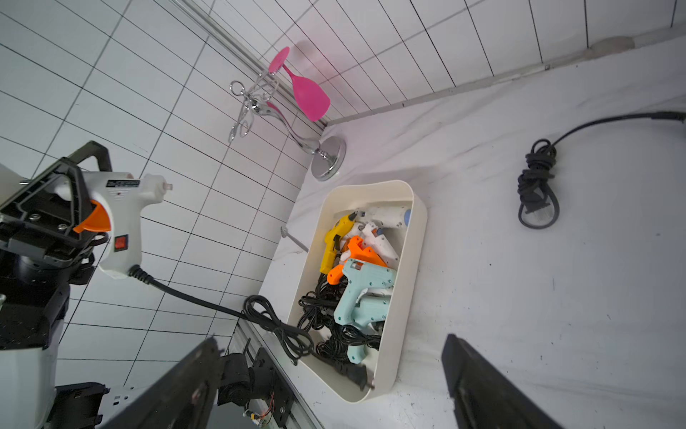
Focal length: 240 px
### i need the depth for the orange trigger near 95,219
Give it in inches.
about 10.0 inches

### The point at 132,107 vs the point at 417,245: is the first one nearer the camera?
no

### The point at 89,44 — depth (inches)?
about 20.9 inches

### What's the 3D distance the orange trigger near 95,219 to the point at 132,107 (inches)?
about 18.8 inches

